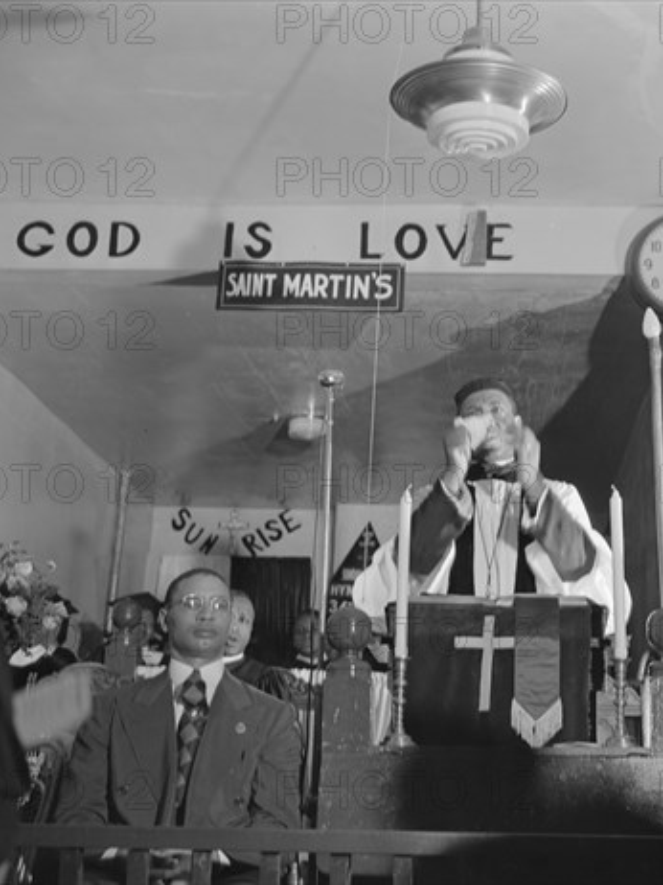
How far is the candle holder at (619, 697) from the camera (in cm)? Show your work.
Edge pixels: (624, 658), (616, 749)
True size ≈ 24.6 cm
Apparent size = sqrt((624 - 616)^2 + (749 - 658)^2) = 91 px
Focal length ≈ 1390 px
Distance from the camera = focal length * true size / apparent size = 1390 * 24.6 / 91 = 375.8 cm
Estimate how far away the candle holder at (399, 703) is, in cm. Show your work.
Edge pixels: (394, 656), (401, 748)
True size ≈ 24.4 cm
Apparent size = sqrt((401 - 394)^2 + (748 - 656)^2) = 92 px
Distance from the camera = focal length * true size / apparent size = 1390 * 24.4 / 92 = 368.7 cm
